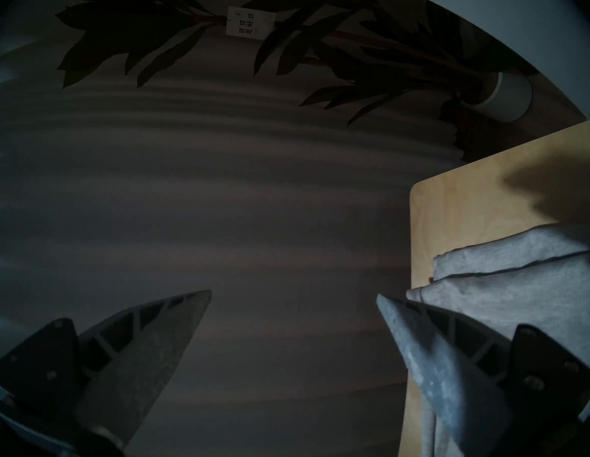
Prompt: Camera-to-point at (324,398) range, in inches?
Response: 32.8 in.

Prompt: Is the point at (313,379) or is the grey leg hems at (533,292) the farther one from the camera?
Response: The point at (313,379).

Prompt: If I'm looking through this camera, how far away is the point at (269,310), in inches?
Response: 31.4 in.

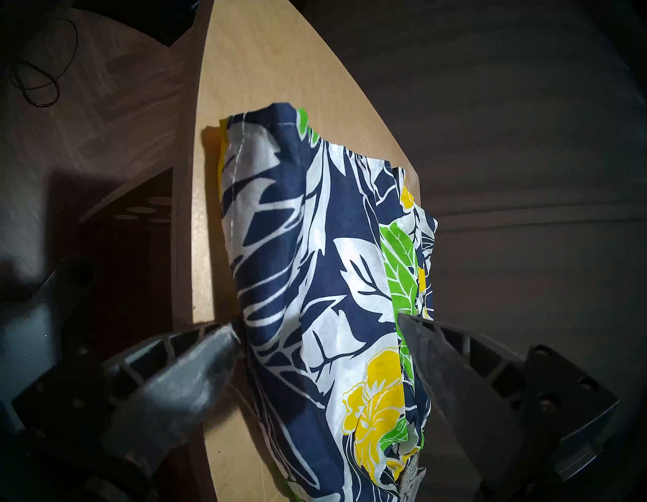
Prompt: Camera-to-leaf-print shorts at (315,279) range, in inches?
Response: 6.8 in.

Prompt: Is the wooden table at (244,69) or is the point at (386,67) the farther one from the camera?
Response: The point at (386,67).

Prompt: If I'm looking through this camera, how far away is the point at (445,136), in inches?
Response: 41.0 in.

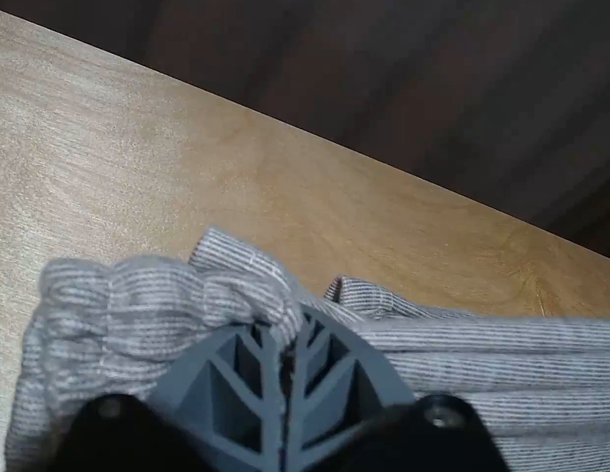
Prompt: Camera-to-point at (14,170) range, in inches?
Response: 6.8 in.

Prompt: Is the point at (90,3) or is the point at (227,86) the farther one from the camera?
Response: The point at (227,86).

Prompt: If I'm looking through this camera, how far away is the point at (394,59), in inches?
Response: 31.7 in.

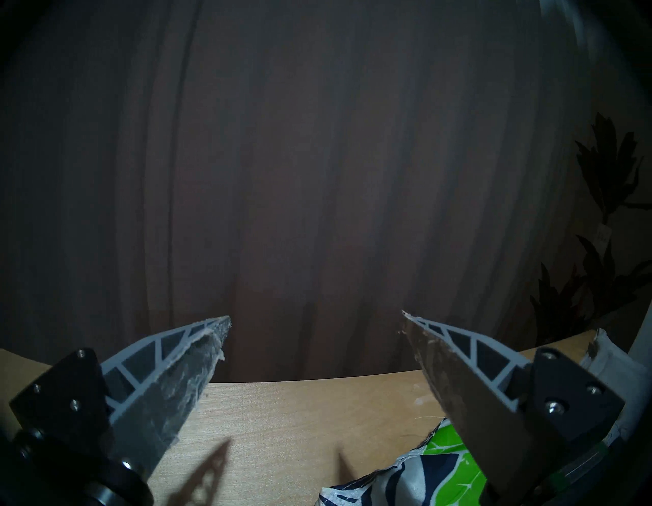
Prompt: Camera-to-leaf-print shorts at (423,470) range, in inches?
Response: 4.9 in.

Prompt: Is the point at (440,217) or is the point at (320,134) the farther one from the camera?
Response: The point at (440,217).

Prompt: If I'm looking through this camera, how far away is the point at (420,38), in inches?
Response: 24.8 in.

